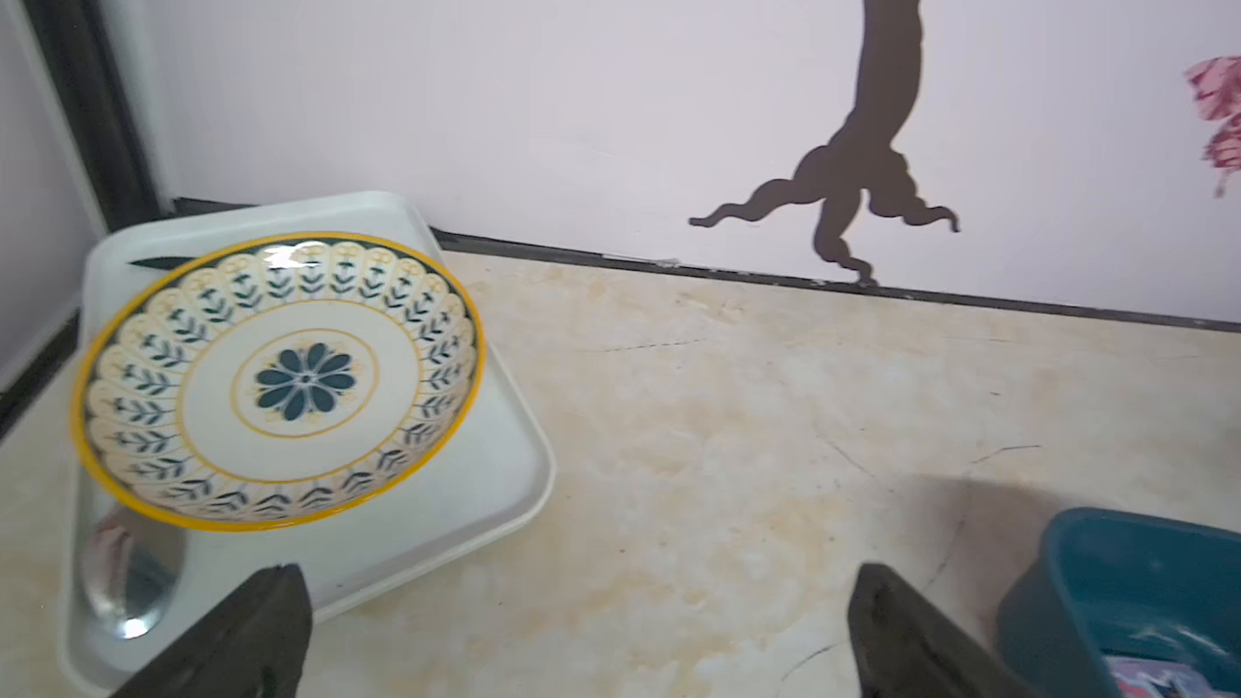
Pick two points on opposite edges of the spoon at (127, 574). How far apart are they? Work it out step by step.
Actual size: about 4.2 cm
Endpoints: (80, 555), (172, 592)
Size in pixels = sqrt((172 - 80)^2 + (592 - 555)^2) = 99 px
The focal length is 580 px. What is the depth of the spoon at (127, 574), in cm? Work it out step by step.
Distance = focal length * actual size / size in pixels = 580 * 4.2 / 99 = 24.6 cm
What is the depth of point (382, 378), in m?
0.35
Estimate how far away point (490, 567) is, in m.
0.29
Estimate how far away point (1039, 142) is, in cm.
49.4
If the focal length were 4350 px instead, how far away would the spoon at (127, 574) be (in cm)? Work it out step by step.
Distance = focal length * actual size / size in pixels = 4350 * 4.2 / 99 = 184.5 cm
